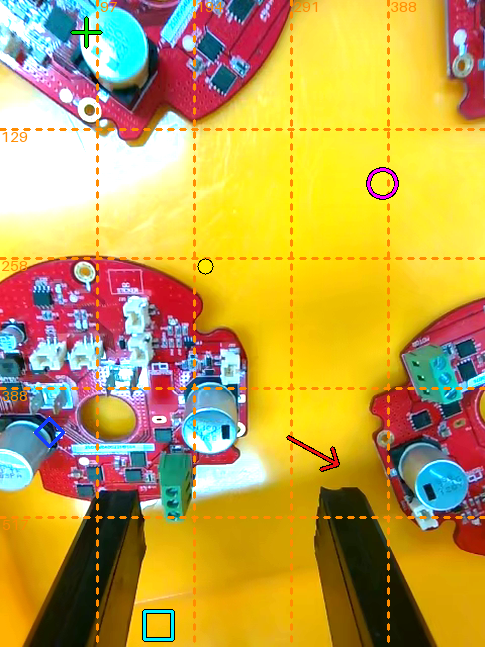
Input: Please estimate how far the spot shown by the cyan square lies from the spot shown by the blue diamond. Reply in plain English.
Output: distance from the spot shown by the cyan square to the spot shown by the blue diamond is roughly 86 mm
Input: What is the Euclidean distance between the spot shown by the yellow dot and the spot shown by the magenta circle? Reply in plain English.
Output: As the crow flies, the spot shown by the yellow dot to the spot shown by the magenta circle is 61 mm.
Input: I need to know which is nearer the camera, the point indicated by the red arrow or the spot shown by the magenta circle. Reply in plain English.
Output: Comparing the point indicated by the red arrow with the spot shown by the magenta circle, the nearer to the camera is the spot shown by the magenta circle.
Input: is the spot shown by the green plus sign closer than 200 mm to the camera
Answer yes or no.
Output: yes
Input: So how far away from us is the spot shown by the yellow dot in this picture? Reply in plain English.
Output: The depth of the spot shown by the yellow dot is 128 mm.
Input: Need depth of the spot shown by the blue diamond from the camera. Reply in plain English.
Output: Measured from the camera, the spot shown by the blue diamond is 129 mm away.
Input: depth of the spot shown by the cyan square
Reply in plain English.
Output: In this image, the depth of the spot shown by the cyan square is roughly 147 mm.
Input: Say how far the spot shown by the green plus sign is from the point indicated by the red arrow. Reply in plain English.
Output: Straight-line distance, the spot shown by the green plus sign to the point indicated by the red arrow: 151 mm.
